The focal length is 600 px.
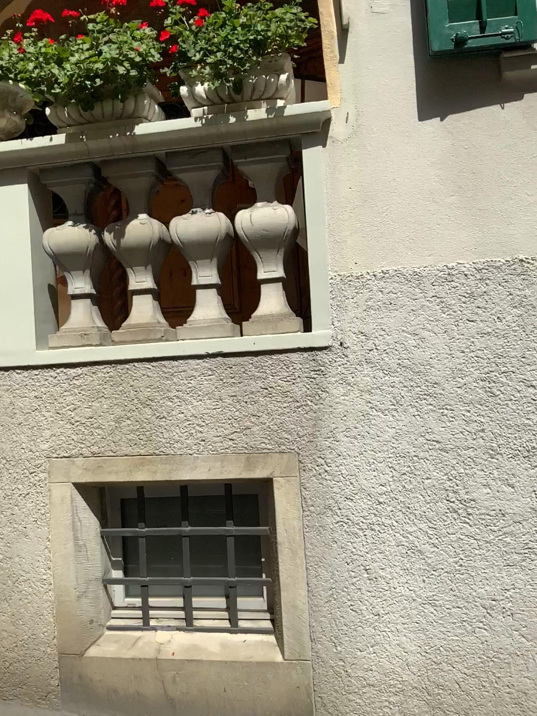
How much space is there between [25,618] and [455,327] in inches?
82.4

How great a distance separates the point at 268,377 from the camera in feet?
7.70

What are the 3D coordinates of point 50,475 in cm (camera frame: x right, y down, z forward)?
(-91, 49, 247)

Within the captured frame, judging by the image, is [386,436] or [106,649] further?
[106,649]

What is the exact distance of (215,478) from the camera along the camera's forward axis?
2367 mm

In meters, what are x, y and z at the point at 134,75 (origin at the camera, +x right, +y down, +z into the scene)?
(-0.52, -1.08, 2.31)

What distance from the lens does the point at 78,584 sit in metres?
2.46

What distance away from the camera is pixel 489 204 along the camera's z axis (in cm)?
221

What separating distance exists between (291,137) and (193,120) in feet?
1.28

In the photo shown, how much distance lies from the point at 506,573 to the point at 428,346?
0.87 metres

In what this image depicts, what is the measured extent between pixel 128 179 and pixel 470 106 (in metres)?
1.37

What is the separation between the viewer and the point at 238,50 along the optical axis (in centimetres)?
228

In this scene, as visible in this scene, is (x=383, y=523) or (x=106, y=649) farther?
(x=106, y=649)

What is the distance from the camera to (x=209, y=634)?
96.1 inches

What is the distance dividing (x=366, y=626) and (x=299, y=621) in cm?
25

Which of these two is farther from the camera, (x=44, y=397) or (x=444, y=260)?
(x=44, y=397)

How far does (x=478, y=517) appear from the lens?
7.20 feet

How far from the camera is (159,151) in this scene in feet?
7.80

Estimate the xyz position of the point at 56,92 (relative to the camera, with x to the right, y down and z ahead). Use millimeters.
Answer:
(-855, -1055, 2391)

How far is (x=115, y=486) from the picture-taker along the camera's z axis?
2.58 m

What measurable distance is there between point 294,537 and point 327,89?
174cm
